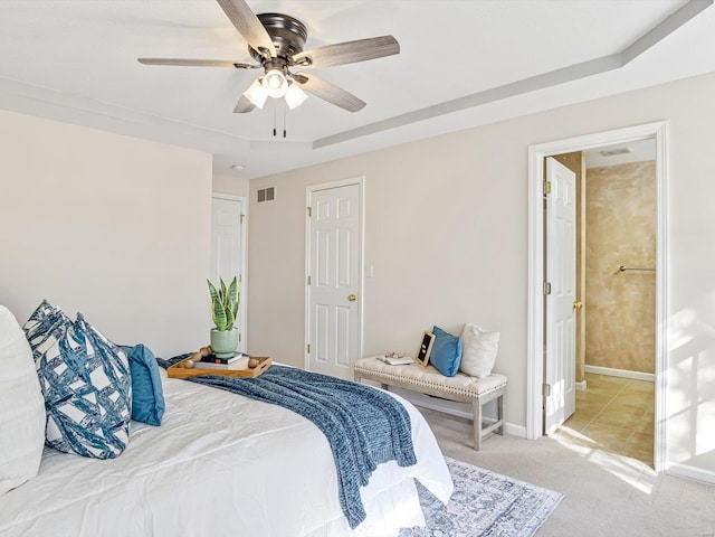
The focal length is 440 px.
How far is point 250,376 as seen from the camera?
228 cm

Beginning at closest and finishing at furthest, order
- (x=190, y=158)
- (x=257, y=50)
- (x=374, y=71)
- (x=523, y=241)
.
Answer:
(x=257, y=50), (x=374, y=71), (x=523, y=241), (x=190, y=158)

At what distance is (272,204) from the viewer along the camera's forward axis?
5262 millimetres

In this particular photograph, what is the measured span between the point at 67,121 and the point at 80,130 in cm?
11

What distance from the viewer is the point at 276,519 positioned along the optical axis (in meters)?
1.39

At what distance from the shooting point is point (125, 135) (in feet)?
12.1

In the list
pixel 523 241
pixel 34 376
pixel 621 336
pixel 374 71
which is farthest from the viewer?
pixel 621 336

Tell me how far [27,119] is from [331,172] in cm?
253

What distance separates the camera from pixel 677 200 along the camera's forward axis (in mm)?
2615

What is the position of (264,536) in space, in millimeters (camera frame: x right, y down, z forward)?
(-283, 810, 1345)

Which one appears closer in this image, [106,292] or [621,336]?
[106,292]

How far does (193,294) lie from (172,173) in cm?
112

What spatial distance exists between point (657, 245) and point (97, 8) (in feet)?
10.7

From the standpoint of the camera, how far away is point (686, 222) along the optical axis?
2588mm

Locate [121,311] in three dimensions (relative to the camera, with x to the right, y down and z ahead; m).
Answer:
(-1.95, 0.35, 3.66)

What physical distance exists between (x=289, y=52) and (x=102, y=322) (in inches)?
104

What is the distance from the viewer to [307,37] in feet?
7.57

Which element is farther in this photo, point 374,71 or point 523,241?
point 523,241

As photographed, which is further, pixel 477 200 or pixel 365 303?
pixel 365 303

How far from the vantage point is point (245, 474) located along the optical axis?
1356 mm

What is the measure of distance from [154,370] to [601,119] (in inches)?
118

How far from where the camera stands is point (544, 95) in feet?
9.45

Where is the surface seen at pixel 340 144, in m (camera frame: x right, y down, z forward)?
(-0.16, -1.12, 4.04)
